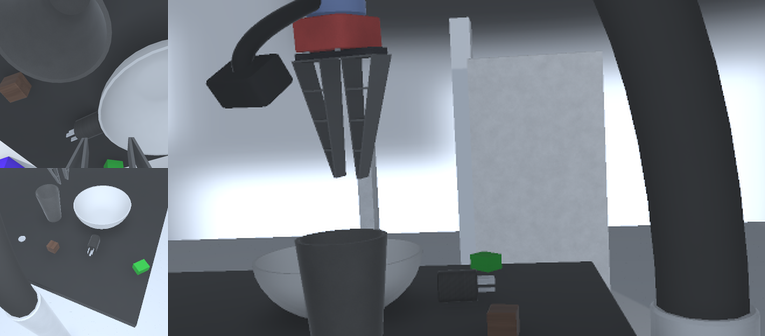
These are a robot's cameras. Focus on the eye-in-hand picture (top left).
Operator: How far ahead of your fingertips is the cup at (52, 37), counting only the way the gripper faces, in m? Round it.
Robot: I'd say 0.09 m.
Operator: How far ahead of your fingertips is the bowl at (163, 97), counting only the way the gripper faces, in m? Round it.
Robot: I'd say 0.16 m.
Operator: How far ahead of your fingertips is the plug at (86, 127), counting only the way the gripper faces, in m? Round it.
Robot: I'd say 0.13 m.
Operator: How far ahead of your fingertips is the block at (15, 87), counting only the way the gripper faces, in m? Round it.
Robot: I'd say 0.12 m.
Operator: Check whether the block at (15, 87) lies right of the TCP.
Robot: no
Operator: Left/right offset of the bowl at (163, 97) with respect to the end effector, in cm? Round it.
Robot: 9 cm to the right, approximately.
